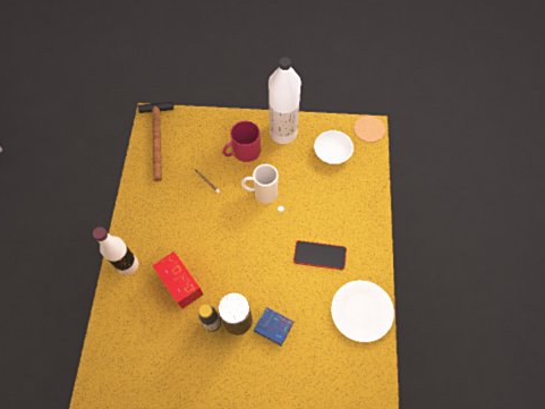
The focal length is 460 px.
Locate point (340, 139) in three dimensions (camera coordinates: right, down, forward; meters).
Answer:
(0.214, -0.202, 1.470)

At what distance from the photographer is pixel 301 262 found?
1296mm

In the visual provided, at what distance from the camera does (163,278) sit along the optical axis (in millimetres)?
1213

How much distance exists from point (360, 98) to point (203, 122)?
3.602 feet

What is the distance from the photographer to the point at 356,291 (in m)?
1.257

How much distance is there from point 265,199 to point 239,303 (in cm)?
36.7

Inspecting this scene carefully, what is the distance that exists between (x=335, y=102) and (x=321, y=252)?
1227 mm

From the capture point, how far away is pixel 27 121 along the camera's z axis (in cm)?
230.0

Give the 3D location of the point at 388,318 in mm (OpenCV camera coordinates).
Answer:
(308, 305, 1219)

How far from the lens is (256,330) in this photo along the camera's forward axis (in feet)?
3.924

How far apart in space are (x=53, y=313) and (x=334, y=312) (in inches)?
49.12

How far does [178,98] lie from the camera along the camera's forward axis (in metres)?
2.359

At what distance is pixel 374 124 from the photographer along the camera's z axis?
4.952 ft

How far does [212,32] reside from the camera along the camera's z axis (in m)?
2.554

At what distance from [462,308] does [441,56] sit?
1.349 m

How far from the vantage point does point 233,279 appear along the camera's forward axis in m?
1.284

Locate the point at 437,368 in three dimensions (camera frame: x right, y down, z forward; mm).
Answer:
(643, 638, 1764)

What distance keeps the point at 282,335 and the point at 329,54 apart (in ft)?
5.681
